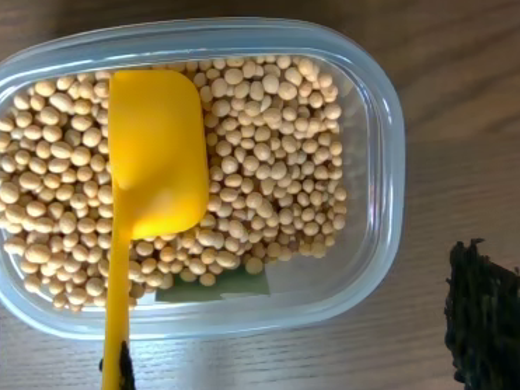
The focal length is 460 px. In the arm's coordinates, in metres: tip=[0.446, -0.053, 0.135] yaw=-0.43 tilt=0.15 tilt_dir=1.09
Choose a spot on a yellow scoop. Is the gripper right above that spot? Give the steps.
Yellow scoop: at (157, 143)
Where the gripper would land: (204, 190)
Gap right in the image: about -0.016 m
Gap up in the image: about 0.017 m
Image right, in the arm's axes = (cos(yaw), sin(yaw)) = (cos(-0.43), sin(-0.43)) = (0.909, -0.417)
Image up, in the arm's axes = (-sin(yaw), cos(yaw)) = (0.417, 0.909)
Move = gap right * image right + gap up * image up = -0.016 * (0.909, -0.417) + 0.017 * (0.417, 0.909) = (-0.007, 0.022) m
Target = tip + move = (0.446, -0.053) + (-0.007, 0.022) = (0.439, -0.031) m
Distance to move = sqrt((-0.007)^2 + 0.022^2) = 0.023 m
Lined up (within 0.02 m)? 0.023 >= 0.02, so no
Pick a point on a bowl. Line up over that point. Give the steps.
Bowl: at (316, 286)
Where the gripper would land: (204, 190)
Gap right in the image: about 0.046 m
Gap up in the image: about -0.047 m
Image right, in the arm's axes = (cos(yaw), sin(yaw)) = (cos(-0.43), sin(-0.43)) = (0.909, -0.417)
Image up, in the arm's axes = (-sin(yaw), cos(yaw)) = (0.417, 0.909)
Move = gap right * image right + gap up * image up = 0.046 * (0.909, -0.417) + (-0.047) * (0.417, 0.909) = (0.022, -0.062) m
Target = tip + move = (0.446, -0.053) + (0.022, -0.062) = (0.468, -0.115) m
Distance to move = sqrt(0.022^2 + (-0.062)^2) = 0.066 m
Lined up before the move (within 0.02 m)? 0.066 >= 0.02, so no
